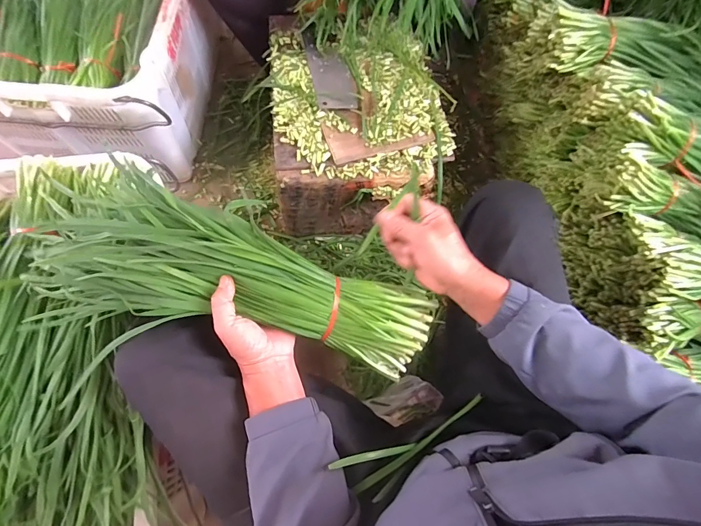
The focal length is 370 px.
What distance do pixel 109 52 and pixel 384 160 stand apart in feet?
2.011

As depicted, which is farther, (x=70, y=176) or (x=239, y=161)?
(x=239, y=161)

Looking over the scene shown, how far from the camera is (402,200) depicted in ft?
1.453

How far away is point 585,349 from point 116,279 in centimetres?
52.7

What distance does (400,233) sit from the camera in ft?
1.453

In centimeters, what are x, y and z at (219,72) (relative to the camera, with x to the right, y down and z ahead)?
(-42.0, -61.0, 118.9)

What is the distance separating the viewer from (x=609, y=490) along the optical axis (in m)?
0.246

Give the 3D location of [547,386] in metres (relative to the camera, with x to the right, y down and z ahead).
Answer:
(0.222, 0.140, 0.418)

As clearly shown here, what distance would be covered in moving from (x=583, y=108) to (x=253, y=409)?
75.3 centimetres

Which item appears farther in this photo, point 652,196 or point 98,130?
point 98,130

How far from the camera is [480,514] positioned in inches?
10.09

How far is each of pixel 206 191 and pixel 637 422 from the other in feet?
3.351

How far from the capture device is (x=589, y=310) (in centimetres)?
72.1

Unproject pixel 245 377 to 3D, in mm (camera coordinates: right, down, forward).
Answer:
(-123, 133, 433)

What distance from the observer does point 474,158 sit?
112.0cm

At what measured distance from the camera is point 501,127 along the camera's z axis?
990 millimetres

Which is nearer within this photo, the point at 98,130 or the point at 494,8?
the point at 98,130

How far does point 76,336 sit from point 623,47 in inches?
41.69

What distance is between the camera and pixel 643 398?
0.371m

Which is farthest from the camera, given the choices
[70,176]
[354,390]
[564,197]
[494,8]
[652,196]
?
[494,8]

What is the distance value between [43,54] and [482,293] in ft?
3.267

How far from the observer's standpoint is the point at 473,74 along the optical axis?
118.6 cm

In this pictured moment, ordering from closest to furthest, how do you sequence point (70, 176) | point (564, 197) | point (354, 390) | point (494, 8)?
point (70, 176) < point (564, 197) < point (354, 390) < point (494, 8)
